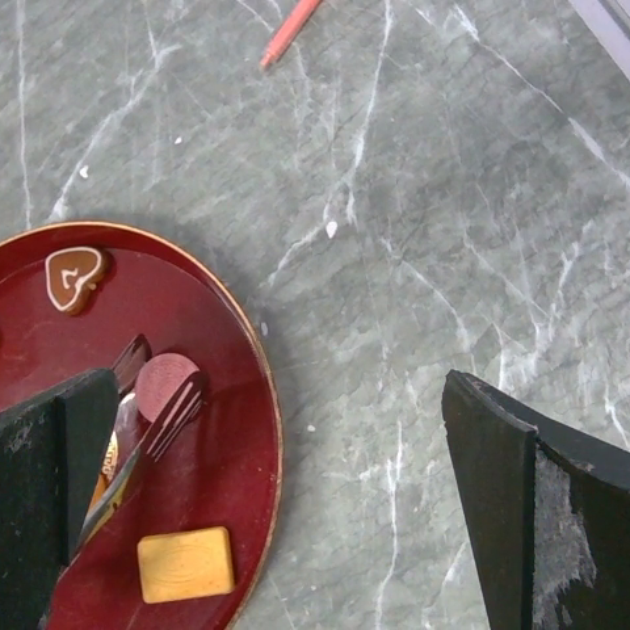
Query: If one sentence says the brown heart is not left of centre and another says the brown heart is not right of centre, which sentence is wrong, the second or the first?
Result: the first
Query: With the gripper at the image centre, which of its sides is more likely to bump the brown heart, left or right?
Result: left
